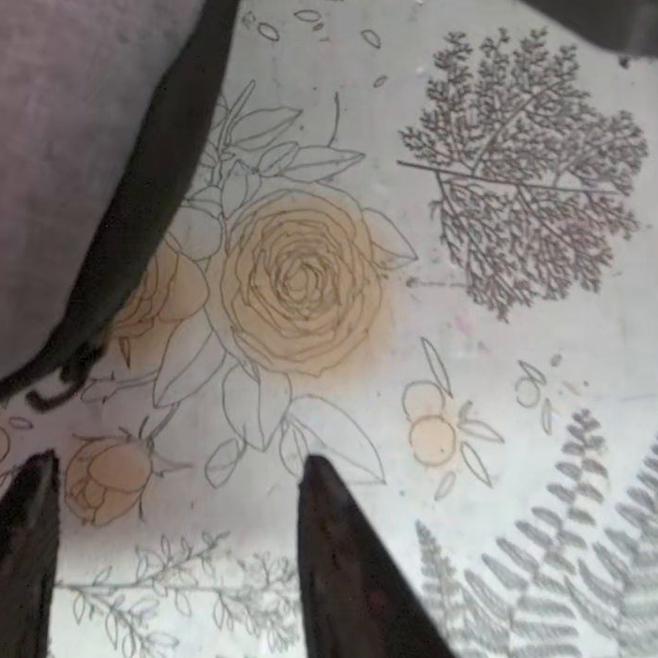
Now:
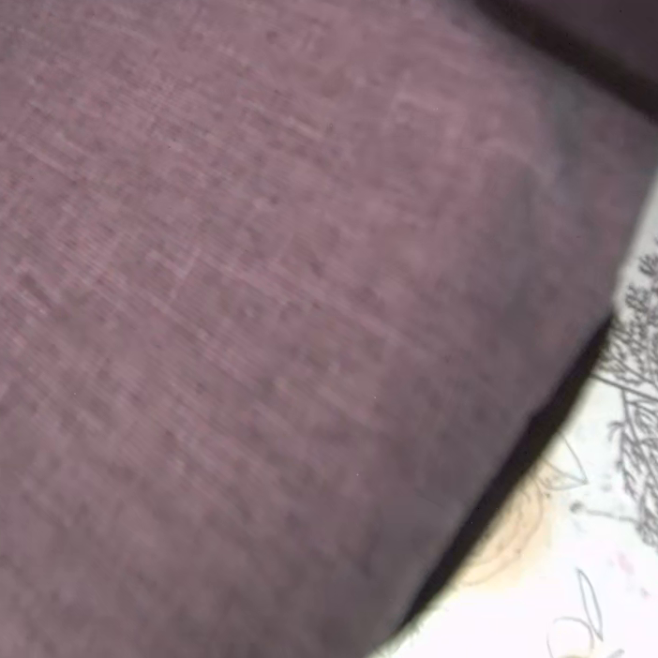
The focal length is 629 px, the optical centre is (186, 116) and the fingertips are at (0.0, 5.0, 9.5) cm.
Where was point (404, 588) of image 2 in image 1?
[85, 166]
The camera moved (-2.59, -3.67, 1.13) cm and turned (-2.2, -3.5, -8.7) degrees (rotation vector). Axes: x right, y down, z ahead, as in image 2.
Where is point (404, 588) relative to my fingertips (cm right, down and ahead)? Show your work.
Same point in image 1: (85, 166)
Lens distortion: small
Corrected for the turn = (85, 166) rotated by (2.2, 3.5, 8.7) degrees = (120, 129)
Parallax in y = 129 - 588 = -459 px
Pixels from centre = 129 - 116 = 13 px
Depth = (focal length * move down - pixels from centre * move ahead) / parallax = (629 * (-3.67) - 13 * 1.13) / (-459) = (-2308.43 - 14.69) / (-459) = -2323.12 / (-459) = 5.1 cm
Right of the camera ≈ 1.8 cm
Down from the camera ≈ 3.6 cm
From the fingertips = (right, down, depth) - fingertips = (1.8, 3.6, 5.1) - (0.0, 5.0, 9.5) = (1.8, -1.4, -4.4) cm
Would closing now pinch that exact spot? no
